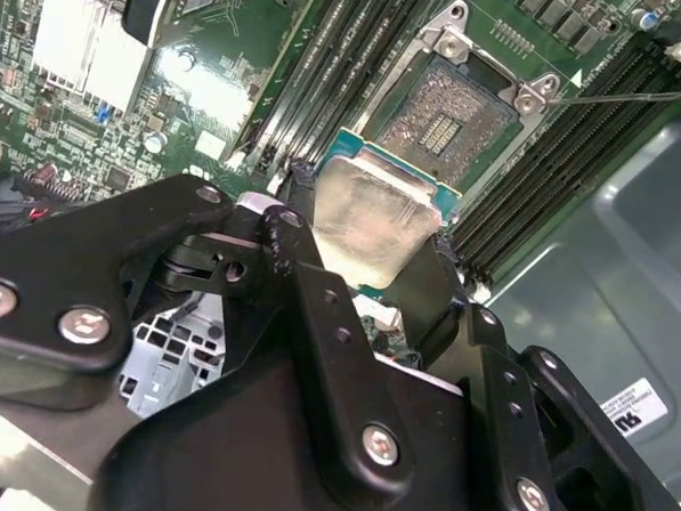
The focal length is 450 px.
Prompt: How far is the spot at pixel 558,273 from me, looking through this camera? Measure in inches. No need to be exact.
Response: approximately 10 inches

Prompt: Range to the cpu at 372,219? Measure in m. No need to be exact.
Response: approximately 0.15 metres

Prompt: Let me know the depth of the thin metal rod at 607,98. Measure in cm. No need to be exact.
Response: approximately 21 centimetres

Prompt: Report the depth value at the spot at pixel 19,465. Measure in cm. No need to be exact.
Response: approximately 6 centimetres

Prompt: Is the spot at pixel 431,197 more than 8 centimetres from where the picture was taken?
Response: yes

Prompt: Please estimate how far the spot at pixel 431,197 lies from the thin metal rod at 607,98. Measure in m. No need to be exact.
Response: approximately 0.13 metres

